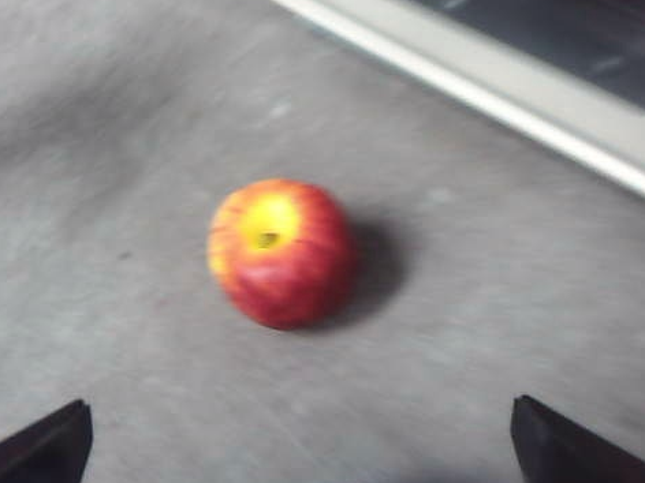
(1) At what distance from the camera does pixel (351, 304) appear, in inches? A rough figure will do.
Solution: approx. 13 in
(2) Estimate the real-world distance between pixel (351, 304) and pixel (289, 42). I need it in inches. A rough figure will do.
Solution: approx. 8 in
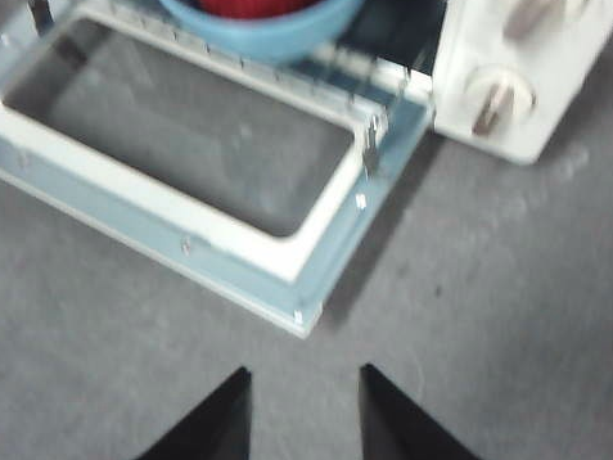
(3) At what distance from the camera does the bowl at (311, 28) appear, in inches? A rough figure will do.
Solution: approx. 11 in
(4) Estimate the real-world distance between the door at (126, 230) and the bowl at (311, 28). I need it in inches. A rough figure will do.
Solution: approx. 6 in
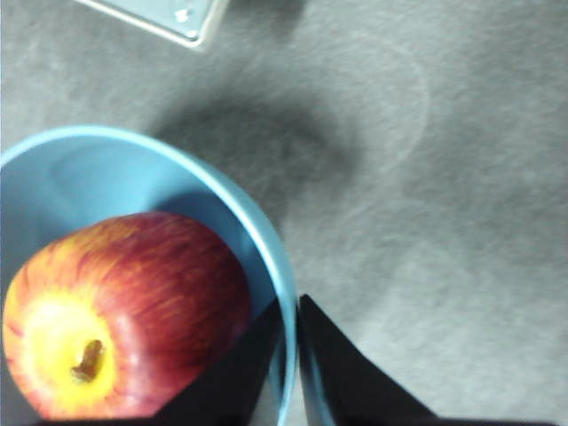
(5) At what distance from the camera does pixel (17, 124) appear, in inches? A rough figure will do.
Solution: approx. 7 in
(6) Estimate the real-world distance between pixel (17, 124) and pixel (55, 227). I need it in inches. A rough figure will do.
Solution: approx. 3 in
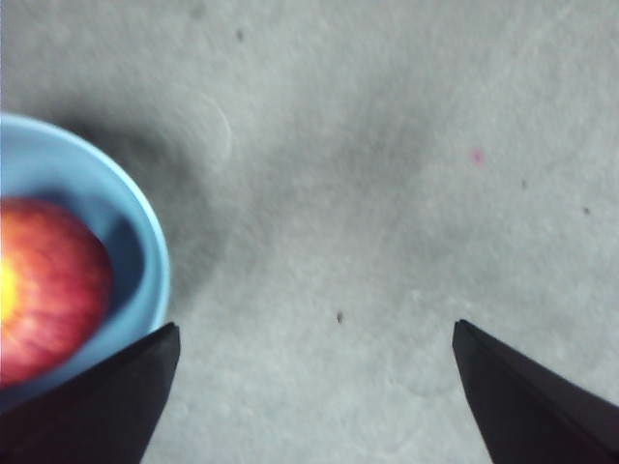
(7) At what distance from the camera does pixel (350, 270) appear, in inches? A rough figure will do.
Solution: approx. 10 in
(8) Estimate the real-world distance between pixel (200, 161) and the bowl at (146, 260). I need it in inches. A rough figure will do.
Solution: approx. 2 in
